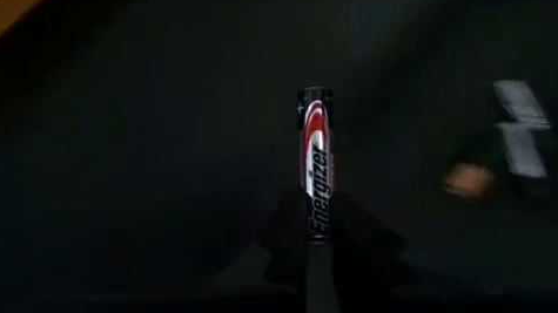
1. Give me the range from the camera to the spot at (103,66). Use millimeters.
190 mm
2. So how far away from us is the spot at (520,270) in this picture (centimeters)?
21.8 cm
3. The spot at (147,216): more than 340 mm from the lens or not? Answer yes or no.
no
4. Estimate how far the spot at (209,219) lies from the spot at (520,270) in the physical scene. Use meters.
0.178 m
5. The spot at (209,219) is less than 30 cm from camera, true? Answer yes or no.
yes
